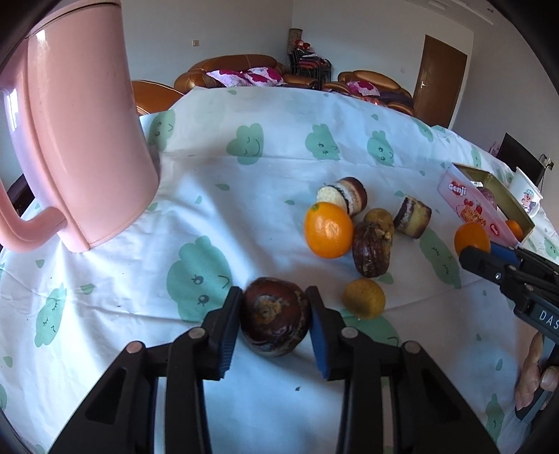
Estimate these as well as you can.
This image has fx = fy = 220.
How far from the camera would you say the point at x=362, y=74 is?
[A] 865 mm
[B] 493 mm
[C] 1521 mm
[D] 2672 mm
[D] 2672 mm
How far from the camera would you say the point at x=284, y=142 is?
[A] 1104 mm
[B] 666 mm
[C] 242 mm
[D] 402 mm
[C] 242 mm
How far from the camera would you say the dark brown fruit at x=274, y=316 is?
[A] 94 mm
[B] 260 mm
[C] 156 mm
[A] 94 mm
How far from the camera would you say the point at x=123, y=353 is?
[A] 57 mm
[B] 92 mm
[A] 57 mm
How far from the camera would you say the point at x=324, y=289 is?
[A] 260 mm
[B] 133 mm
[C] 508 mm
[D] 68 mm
[B] 133 mm
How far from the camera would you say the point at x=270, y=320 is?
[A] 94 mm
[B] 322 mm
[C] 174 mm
[A] 94 mm
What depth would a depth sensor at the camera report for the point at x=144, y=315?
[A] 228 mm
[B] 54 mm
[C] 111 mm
[C] 111 mm
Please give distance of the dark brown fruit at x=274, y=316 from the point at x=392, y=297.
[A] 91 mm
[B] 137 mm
[A] 91 mm
